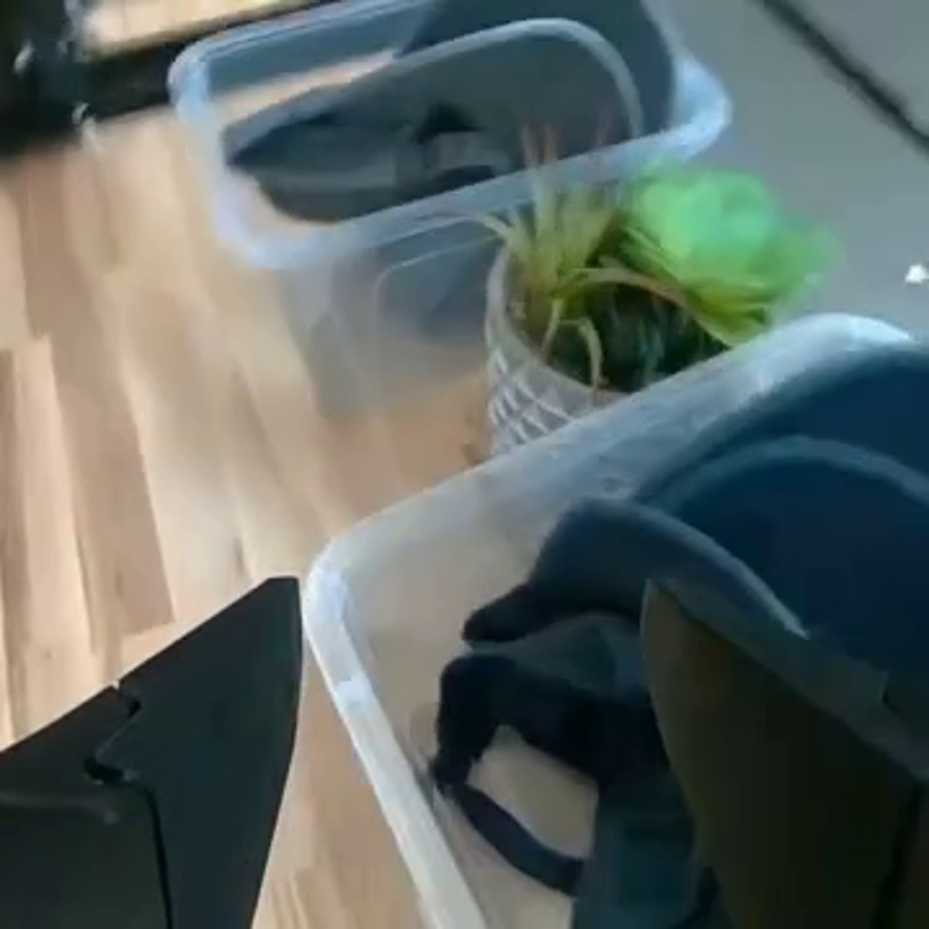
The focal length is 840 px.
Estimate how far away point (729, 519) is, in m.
0.283
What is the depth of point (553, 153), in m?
0.425
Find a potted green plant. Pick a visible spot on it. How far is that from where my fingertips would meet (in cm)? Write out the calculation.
Where the fingertips would meet: pixel (488, 609), depth: about 10.9 cm
Potted green plant: pixel (654, 269), depth: about 33.0 cm
Ahead = object depth - fingertip depth = 33.0 - 10.9 = 22.1 cm
Right of the fingertips: about 8.7 cm
Down from the fingertips: about -9.6 cm
Straight-line distance = sqrt(ahead^2 + right^2 + down^2) = sqrt(22.1^2 + 8.7^2 + (-9.6)^2) = 25.6 cm
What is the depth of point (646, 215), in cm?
34.0
